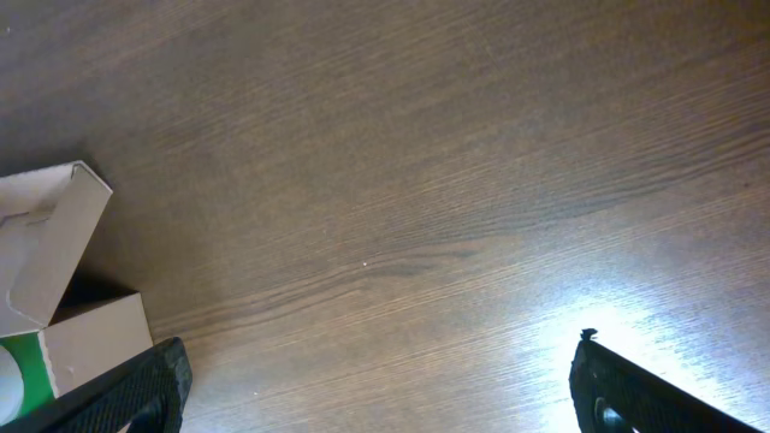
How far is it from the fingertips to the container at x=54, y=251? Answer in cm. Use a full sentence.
The container at x=54, y=251 is located 33.3 cm from the end effector's fingertips.
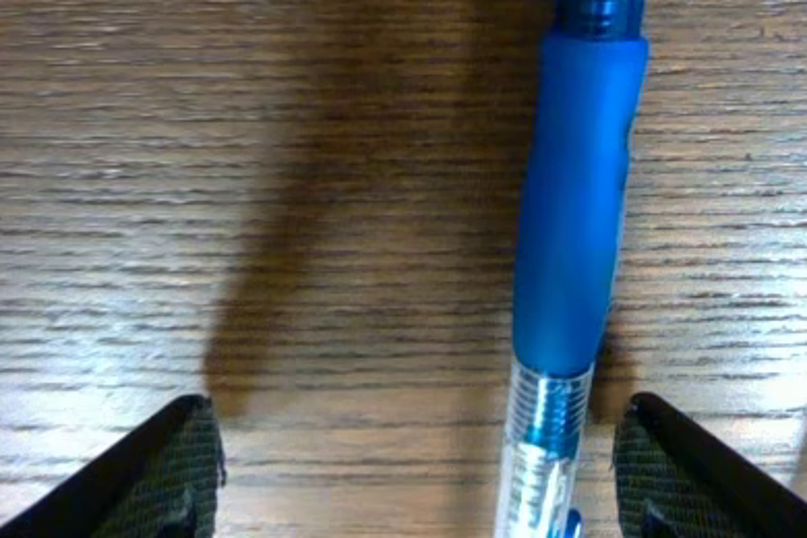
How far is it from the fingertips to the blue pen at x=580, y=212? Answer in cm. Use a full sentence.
The blue pen at x=580, y=212 is located 4.2 cm from the end effector's fingertips.
